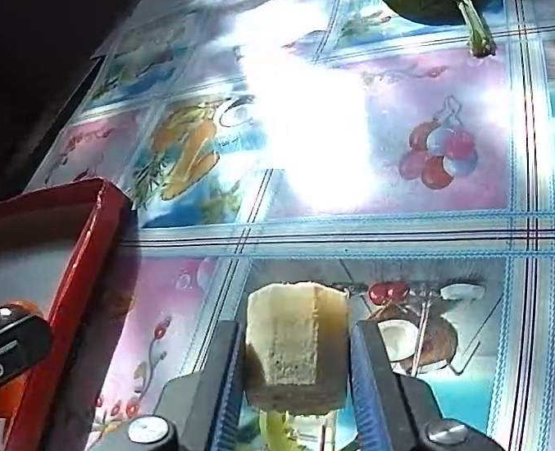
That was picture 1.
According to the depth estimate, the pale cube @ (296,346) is 0.121 meters from the camera.
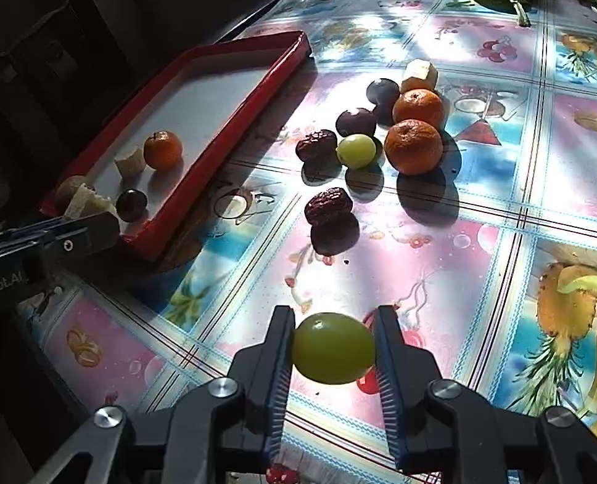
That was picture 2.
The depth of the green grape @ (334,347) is 0.107 meters.
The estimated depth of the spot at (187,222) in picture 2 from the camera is 0.282 meters.
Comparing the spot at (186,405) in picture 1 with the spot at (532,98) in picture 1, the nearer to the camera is the spot at (186,405) in picture 1.
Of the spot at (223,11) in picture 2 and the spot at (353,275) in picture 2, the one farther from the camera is the spot at (223,11) in picture 2.
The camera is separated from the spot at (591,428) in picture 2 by 0.113 meters.
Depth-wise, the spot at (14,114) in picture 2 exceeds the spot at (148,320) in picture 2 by 1.173 meters.
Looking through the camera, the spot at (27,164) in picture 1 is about 0.472 meters away.
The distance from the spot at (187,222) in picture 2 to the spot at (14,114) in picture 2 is 1.841 meters.
